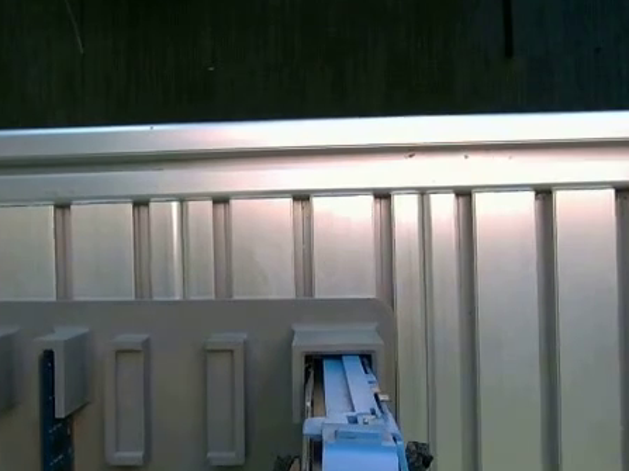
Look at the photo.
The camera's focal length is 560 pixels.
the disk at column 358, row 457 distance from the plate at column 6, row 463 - 8.7 inches
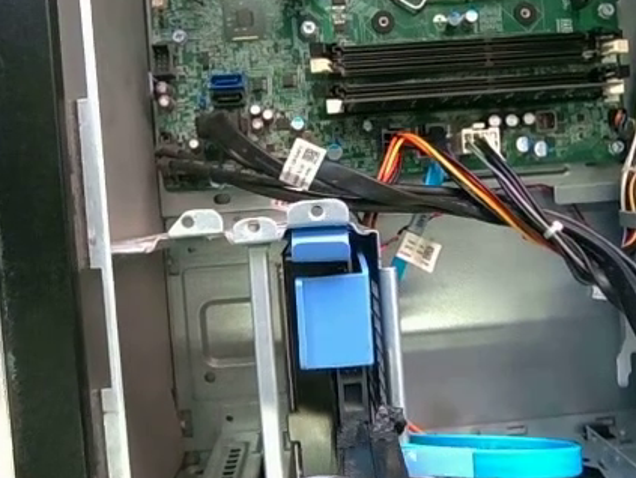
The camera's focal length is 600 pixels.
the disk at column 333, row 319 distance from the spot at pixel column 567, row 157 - 8.0 inches
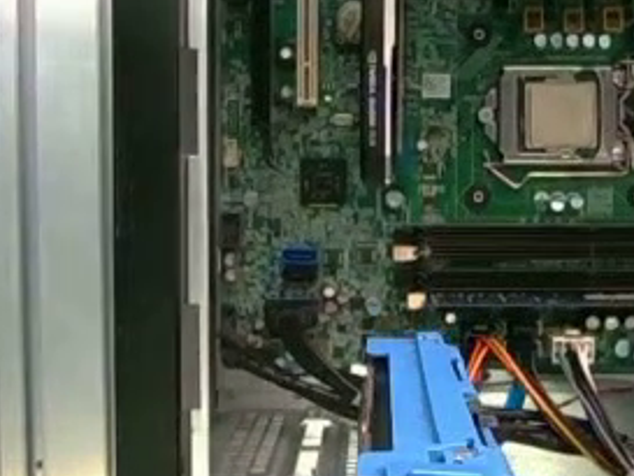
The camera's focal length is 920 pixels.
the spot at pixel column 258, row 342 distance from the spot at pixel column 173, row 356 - 5.9 inches
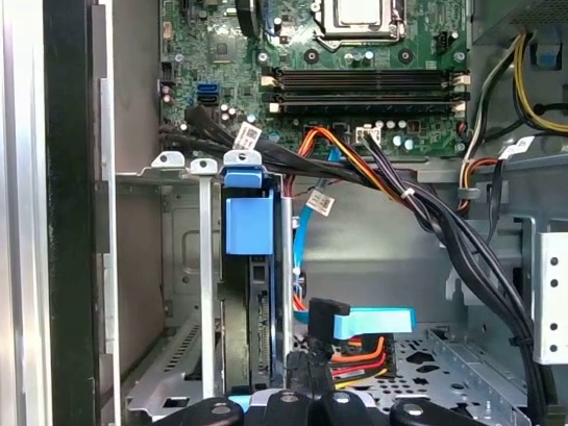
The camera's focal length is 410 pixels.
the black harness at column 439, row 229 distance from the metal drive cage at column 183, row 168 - 6.7 inches
